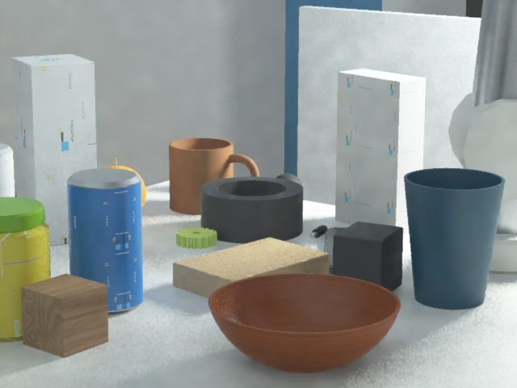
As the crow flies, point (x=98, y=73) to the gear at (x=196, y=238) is 9.0 feet.
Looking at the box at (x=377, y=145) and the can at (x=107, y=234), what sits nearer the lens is the can.
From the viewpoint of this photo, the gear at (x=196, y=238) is 4.5 feet away.
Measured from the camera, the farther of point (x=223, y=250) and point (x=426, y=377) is point (x=223, y=250).
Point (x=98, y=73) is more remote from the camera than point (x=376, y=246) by 9.3 feet.
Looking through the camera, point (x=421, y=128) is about 4.7 feet away.
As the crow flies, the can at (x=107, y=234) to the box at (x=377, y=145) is 1.3 feet.
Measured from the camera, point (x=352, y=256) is 4.0 feet away.
